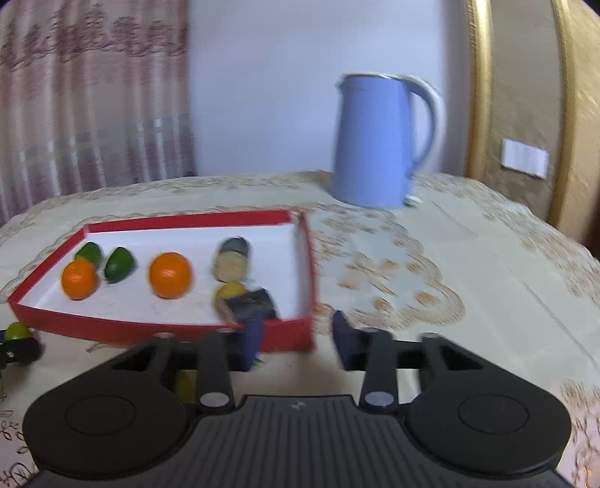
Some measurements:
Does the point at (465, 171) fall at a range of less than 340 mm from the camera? no
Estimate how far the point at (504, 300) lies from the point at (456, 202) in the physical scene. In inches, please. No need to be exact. Straight line: 12 in.
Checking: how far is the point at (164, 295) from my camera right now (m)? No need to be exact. It's roughly 0.23 m from the lens.
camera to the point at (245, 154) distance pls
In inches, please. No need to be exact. It's about 47 in away.
